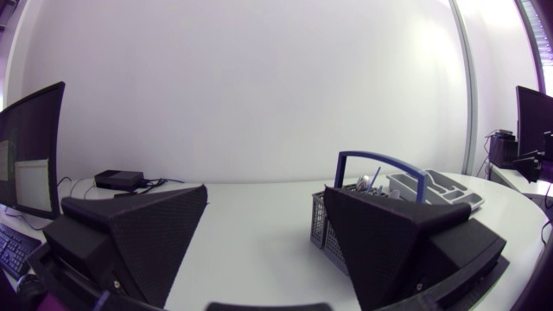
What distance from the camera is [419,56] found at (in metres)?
0.771

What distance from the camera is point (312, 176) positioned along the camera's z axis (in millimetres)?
826

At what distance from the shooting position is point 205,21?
2.279 ft

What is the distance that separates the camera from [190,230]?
3.17 inches

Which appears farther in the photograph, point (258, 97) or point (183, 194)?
point (258, 97)

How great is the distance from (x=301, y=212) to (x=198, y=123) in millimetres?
524

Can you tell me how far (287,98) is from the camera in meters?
0.769

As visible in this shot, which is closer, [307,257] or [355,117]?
[307,257]

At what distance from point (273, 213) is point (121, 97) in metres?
0.840

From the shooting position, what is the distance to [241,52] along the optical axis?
2.391 feet

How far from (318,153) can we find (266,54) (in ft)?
1.516

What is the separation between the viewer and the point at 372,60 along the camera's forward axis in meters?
0.764

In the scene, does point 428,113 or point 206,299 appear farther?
point 428,113

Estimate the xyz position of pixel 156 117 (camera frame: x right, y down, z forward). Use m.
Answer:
(-0.482, -0.099, 0.746)

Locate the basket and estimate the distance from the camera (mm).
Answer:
(324,226), 352 mm

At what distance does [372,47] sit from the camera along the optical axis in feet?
2.472

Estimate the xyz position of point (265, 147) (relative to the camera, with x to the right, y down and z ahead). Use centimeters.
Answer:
(-1.1, 2.6, 79.4)

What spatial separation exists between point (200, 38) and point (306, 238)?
81.5 centimetres
